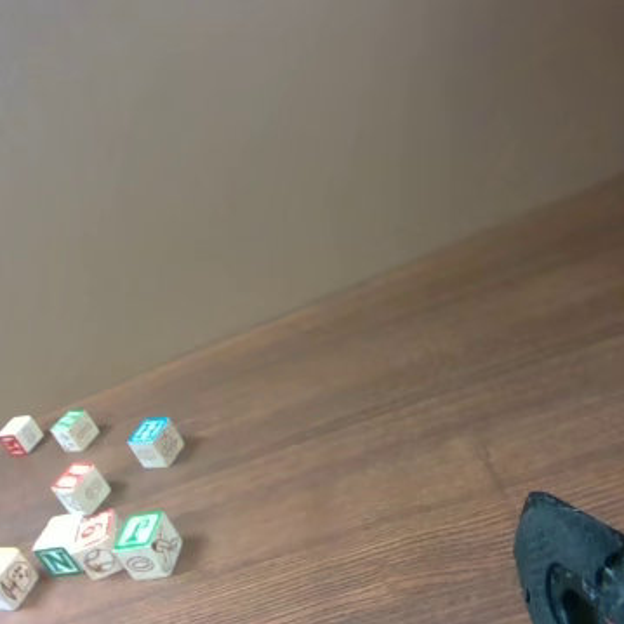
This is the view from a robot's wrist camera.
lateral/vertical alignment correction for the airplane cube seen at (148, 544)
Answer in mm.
62 to the left, 209 down
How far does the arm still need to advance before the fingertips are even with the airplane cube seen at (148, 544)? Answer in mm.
188
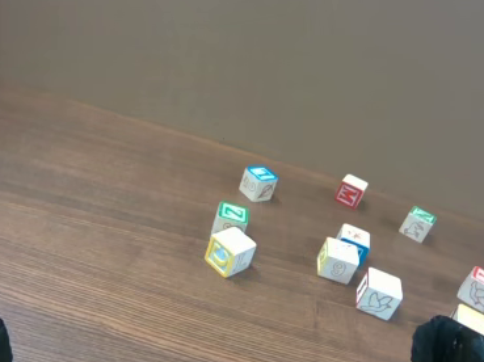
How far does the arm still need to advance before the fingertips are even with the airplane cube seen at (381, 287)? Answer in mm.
227
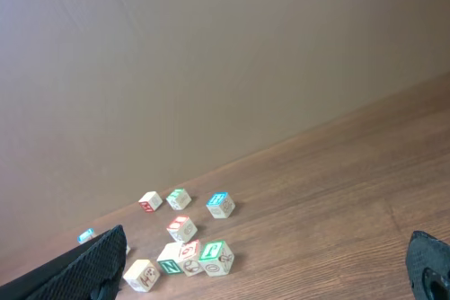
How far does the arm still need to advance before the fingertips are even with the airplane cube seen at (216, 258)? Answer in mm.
189
